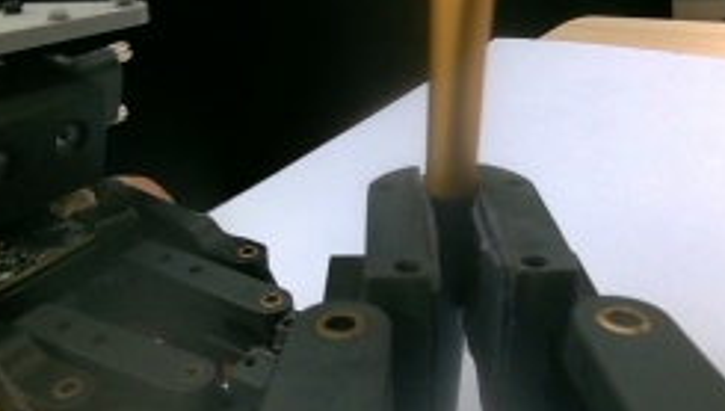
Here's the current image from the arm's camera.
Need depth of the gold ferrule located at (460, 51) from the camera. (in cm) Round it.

Looks like 9 centimeters.

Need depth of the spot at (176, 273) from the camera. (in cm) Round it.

Looks like 17 centimeters.

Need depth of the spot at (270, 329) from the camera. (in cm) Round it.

Looks like 16 centimeters.

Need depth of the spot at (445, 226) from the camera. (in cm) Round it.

Looks like 11 centimeters.

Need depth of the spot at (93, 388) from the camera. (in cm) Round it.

Looks like 13 centimeters.

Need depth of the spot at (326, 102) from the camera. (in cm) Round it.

Looks like 138 centimeters.

